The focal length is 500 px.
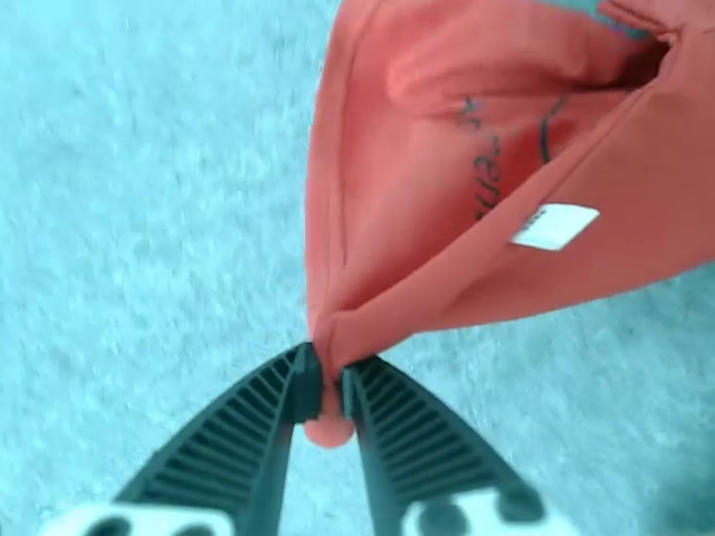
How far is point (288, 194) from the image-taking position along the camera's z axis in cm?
30.5

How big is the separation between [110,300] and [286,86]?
189 mm

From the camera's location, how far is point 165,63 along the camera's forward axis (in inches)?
12.95

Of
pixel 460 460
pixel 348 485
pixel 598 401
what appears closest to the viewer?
pixel 460 460

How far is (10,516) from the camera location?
38.8 centimetres

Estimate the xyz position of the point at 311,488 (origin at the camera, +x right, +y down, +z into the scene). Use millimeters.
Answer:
(-27, 134, 309)

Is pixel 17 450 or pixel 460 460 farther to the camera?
pixel 17 450

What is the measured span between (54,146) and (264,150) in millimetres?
168

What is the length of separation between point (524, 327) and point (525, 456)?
68 millimetres

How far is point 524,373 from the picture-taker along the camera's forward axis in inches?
10.53

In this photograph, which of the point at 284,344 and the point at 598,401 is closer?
the point at 598,401

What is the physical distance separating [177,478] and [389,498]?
36 mm

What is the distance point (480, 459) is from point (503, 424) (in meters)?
0.20

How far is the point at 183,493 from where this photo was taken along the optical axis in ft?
0.27

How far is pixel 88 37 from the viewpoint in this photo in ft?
1.14

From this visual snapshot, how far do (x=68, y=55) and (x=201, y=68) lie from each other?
111 mm

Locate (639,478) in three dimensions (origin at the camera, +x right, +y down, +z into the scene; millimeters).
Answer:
(142, 104, 252)

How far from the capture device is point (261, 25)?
12.06 inches

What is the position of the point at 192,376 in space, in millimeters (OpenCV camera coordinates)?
(-107, 71, 333)

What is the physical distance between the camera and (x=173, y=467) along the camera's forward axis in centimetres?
8.8

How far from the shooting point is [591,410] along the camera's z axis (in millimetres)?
258

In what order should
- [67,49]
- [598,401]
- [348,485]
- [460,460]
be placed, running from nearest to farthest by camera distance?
[460,460], [598,401], [348,485], [67,49]

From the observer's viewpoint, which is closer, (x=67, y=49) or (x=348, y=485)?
(x=348, y=485)
